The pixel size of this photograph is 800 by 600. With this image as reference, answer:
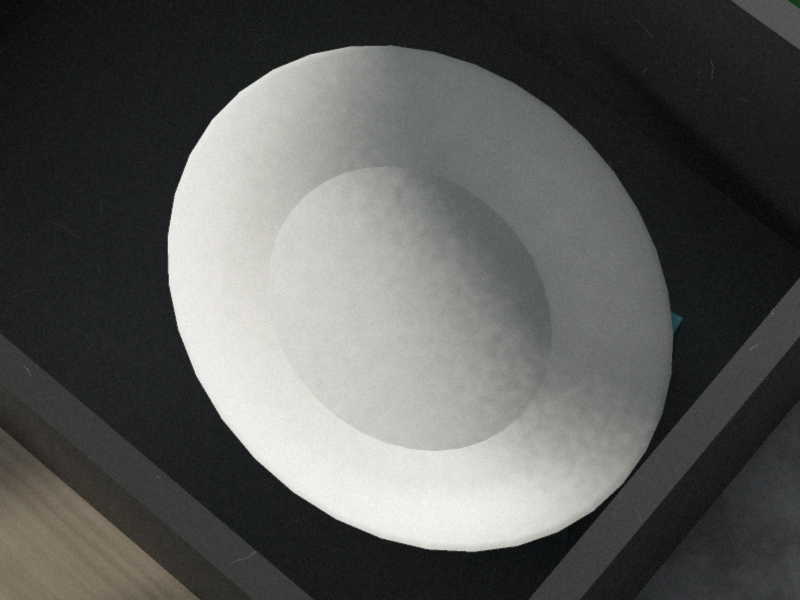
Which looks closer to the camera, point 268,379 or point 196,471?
point 268,379

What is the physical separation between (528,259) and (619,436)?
85 millimetres

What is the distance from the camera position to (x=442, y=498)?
836 millimetres

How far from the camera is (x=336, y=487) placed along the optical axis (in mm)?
816

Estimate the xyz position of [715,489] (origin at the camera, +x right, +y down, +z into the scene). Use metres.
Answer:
(0.130, 0.078, 0.904)

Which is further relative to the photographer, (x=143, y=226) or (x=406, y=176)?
(x=143, y=226)

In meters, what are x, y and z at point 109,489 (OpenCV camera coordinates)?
(-0.108, 0.071, 0.820)

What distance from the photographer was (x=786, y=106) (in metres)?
0.867

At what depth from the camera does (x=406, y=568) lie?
0.932 m

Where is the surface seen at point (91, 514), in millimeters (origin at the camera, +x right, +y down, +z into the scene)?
(-133, 92, 948)

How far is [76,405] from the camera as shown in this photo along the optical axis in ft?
2.580

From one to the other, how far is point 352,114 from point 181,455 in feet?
0.567

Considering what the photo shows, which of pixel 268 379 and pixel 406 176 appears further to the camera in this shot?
pixel 406 176

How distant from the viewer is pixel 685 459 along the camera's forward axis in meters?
0.771

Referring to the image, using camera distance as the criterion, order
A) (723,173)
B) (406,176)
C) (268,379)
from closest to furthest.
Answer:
1. (268,379)
2. (406,176)
3. (723,173)

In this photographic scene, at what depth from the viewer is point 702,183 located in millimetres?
984

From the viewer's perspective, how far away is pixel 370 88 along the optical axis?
89.2 centimetres

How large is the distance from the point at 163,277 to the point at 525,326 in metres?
0.181

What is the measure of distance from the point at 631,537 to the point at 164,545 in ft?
0.622

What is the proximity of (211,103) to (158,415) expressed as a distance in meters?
0.150

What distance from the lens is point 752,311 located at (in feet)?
3.161

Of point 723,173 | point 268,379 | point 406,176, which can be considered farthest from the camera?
point 723,173

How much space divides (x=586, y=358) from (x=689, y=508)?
0.243 ft
